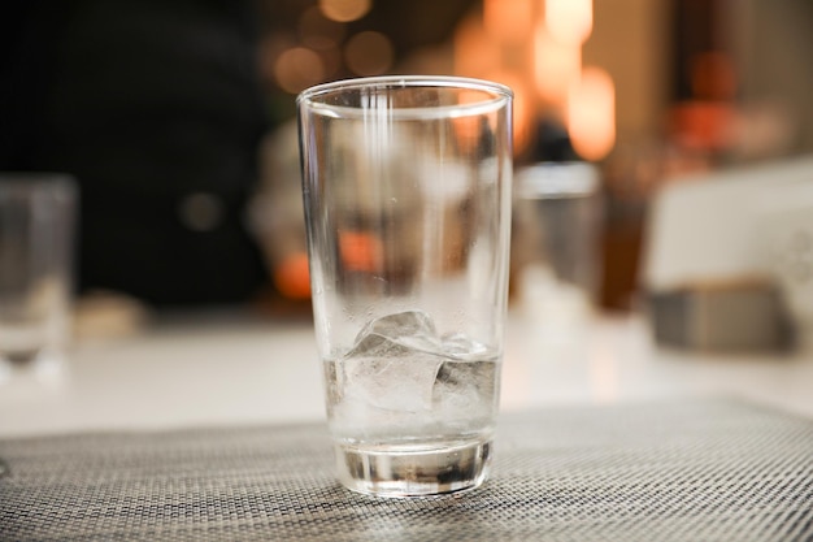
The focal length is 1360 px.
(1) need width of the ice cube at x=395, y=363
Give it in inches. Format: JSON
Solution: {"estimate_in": 1.2}
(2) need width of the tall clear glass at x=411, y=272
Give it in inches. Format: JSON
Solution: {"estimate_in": 2.5}
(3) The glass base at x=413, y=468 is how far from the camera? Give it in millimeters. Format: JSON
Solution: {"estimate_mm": 442}
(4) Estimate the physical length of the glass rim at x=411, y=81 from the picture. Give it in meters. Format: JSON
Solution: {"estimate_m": 0.072}
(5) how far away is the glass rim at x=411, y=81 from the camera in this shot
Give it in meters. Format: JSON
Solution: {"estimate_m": 0.444}
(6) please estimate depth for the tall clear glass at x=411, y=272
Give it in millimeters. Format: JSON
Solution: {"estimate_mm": 443}
